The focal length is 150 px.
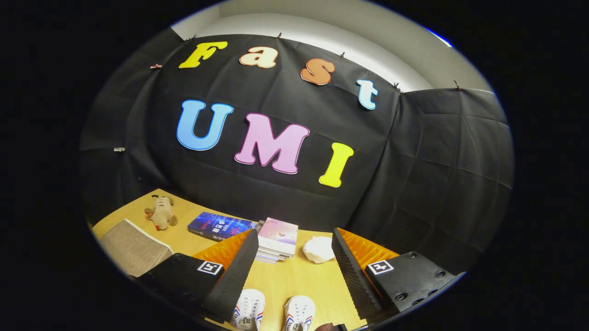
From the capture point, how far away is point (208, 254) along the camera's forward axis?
0.267ft

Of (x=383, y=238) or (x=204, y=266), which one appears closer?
(x=204, y=266)

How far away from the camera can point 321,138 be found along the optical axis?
2.816ft

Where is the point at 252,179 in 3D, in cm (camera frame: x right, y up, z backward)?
(-25.9, -5.1, -81.1)

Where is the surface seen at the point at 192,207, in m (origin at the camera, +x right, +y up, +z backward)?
(-0.591, -0.229, -0.661)

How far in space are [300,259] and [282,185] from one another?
46.9 centimetres

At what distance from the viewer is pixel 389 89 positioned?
907mm

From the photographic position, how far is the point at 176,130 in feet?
2.156

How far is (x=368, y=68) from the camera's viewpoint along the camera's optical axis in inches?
35.08

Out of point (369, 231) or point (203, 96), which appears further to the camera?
point (369, 231)

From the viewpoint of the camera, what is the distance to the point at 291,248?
18.99 inches

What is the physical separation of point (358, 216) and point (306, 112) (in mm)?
905

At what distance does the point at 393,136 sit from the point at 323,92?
0.666 m

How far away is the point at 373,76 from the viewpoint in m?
0.862

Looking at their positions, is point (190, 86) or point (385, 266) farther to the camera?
point (190, 86)

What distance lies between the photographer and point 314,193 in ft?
2.972

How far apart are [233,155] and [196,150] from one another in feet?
0.783
